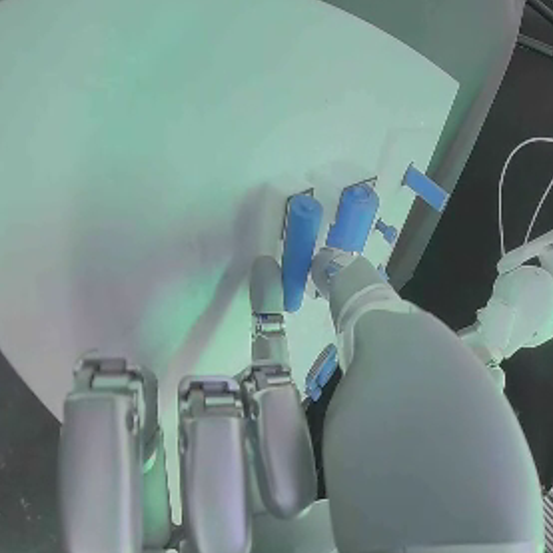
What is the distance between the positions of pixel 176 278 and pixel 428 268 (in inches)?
31.89

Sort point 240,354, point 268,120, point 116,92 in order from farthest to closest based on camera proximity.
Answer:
point 240,354, point 268,120, point 116,92

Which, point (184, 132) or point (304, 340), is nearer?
point (184, 132)

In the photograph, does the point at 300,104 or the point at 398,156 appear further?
the point at 398,156

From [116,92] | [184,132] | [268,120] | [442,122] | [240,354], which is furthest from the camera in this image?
[442,122]

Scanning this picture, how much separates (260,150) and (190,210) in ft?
0.112

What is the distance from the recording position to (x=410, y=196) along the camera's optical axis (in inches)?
11.53

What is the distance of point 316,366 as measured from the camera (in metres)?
0.339

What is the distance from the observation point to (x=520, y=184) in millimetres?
499

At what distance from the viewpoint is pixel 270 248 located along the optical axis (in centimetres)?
14.6

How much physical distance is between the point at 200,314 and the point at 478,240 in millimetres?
773

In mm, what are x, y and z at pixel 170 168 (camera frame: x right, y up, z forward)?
(-34, 29, 84)

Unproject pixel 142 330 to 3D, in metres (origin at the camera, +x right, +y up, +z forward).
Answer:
(-0.055, -0.015, 0.104)

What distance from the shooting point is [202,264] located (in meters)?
0.115

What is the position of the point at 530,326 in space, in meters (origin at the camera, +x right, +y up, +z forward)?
(0.318, -0.034, 0.242)

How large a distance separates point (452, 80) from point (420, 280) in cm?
63.8

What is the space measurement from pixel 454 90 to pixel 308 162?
0.790ft

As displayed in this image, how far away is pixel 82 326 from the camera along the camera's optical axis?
0.265 ft

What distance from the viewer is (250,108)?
96 mm

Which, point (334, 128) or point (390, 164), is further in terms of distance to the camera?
point (390, 164)

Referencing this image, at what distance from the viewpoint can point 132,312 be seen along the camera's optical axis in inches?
3.79

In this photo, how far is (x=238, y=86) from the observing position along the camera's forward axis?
0.087 m

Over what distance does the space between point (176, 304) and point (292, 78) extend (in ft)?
0.287
